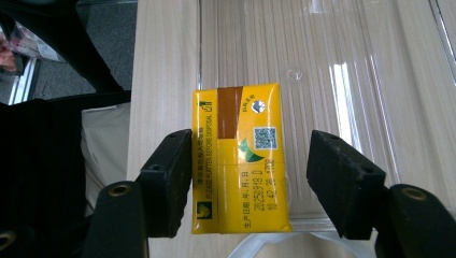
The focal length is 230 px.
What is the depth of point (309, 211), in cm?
19.3
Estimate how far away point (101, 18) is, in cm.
107.0
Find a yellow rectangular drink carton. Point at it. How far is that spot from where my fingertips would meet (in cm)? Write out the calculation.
Where the fingertips would meet: at (246, 142), depth ~ 11.2 cm
Yellow rectangular drink carton: at (240, 161), depth ~ 9.7 cm
Forward = object depth - fingertip depth = 9.7 - 11.2 = -1.5 cm
Right of the fingertips ~ -0.4 cm
Down from the fingertips ~ 0.7 cm
Straight-line distance = sqrt(forward**2 + right**2 + down**2) = sqrt((-1.5)**2 + (-0.4)**2 + 0.7**2) = 1.7 cm
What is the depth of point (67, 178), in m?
0.292
